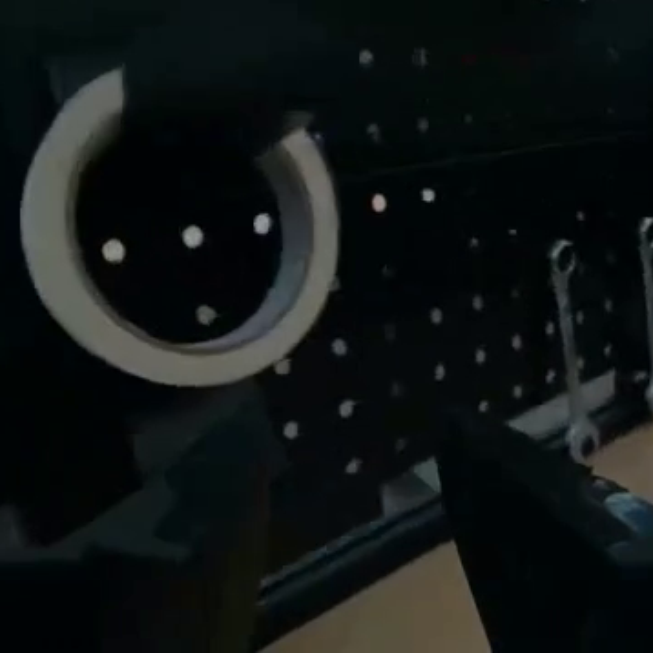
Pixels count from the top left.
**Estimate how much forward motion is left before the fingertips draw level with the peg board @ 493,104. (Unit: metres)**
Approx. 0.24 metres.

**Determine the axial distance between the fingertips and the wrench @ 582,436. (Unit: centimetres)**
Approx. 23 centimetres.

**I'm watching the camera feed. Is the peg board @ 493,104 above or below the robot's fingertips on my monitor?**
Above.

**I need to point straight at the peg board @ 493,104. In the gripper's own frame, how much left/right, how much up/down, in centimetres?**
Right: 9 centimetres; up: 6 centimetres.

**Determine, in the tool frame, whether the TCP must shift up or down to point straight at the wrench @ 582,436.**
Down.

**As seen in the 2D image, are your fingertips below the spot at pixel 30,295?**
Yes.

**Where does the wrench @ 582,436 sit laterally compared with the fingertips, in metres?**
Right: 0.17 metres.

